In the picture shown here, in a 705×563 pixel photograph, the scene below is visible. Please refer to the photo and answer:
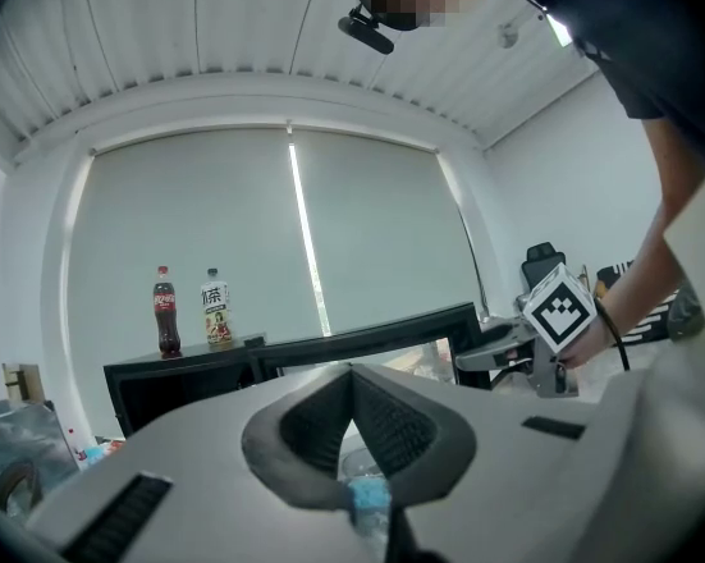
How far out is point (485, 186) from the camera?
6.555 feet

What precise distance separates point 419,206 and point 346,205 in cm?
76.2

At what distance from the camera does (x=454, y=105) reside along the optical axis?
1.630m

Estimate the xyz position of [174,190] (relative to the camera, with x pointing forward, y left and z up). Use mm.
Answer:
(918, 1183, 595)

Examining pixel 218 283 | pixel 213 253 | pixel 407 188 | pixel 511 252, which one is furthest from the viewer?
pixel 511 252

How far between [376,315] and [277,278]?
0.714 meters

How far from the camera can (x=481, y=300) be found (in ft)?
6.179

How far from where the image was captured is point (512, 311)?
175.8 cm

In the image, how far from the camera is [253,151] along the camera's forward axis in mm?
1171

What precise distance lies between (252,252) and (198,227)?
390 millimetres

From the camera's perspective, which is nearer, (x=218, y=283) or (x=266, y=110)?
(x=218, y=283)

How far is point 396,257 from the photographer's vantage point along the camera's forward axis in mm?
1495

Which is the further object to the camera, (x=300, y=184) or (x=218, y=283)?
(x=300, y=184)

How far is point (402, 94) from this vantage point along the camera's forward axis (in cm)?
145.7

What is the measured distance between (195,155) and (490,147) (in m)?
3.592

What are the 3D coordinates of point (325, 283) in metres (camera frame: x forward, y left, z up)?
(1.242, 0.174, -0.014)

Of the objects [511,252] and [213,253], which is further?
[511,252]

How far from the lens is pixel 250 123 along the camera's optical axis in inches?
44.99

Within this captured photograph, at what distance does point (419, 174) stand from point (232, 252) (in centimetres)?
188.1

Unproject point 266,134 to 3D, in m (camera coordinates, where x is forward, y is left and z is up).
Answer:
(1.230, 0.686, 1.175)

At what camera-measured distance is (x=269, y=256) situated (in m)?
1.127

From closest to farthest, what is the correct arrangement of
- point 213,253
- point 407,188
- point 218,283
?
point 218,283 < point 213,253 < point 407,188

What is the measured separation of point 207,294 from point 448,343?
60.9cm
